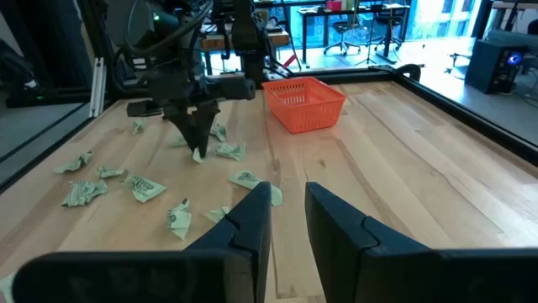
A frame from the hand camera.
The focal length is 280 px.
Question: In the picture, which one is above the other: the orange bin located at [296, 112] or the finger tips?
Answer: The orange bin located at [296, 112] appears above the finger tips in the picture.

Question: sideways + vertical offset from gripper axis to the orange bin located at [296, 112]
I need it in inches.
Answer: In the gripper's own frame, pointing the fingers straight at the orange bin located at [296, 112] calls for a shift of 1.4 inches right and 1.7 inches down.

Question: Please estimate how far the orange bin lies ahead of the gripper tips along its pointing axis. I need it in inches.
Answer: Along where the gripper points, the separation between its tips and the orange bin is 13.7 inches.

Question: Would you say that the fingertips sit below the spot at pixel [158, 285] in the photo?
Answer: No.

